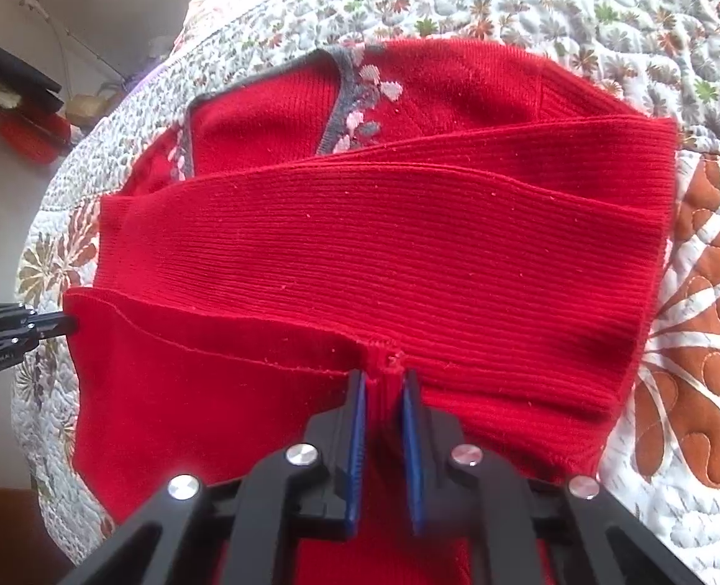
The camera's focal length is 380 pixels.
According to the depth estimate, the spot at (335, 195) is 18 cm from the camera.
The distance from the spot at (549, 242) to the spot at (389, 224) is 7 cm.
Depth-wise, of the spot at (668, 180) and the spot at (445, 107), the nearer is the spot at (668, 180).
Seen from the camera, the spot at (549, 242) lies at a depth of 13 cm.
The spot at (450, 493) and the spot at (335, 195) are 14 cm apart.
